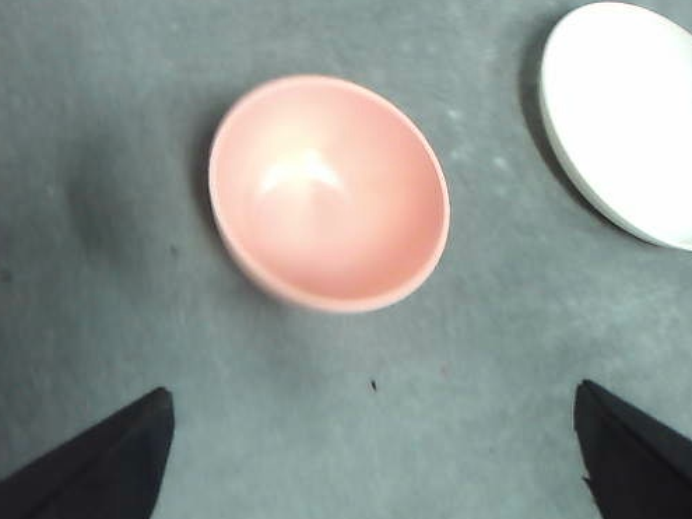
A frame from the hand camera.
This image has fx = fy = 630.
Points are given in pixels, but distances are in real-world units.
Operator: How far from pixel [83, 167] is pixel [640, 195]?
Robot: Around 0.366 m, point to point.
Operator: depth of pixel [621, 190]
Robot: 0.445 m from the camera.
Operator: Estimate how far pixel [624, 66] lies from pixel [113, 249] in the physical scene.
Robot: ~0.402 m
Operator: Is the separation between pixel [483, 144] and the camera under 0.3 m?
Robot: nope
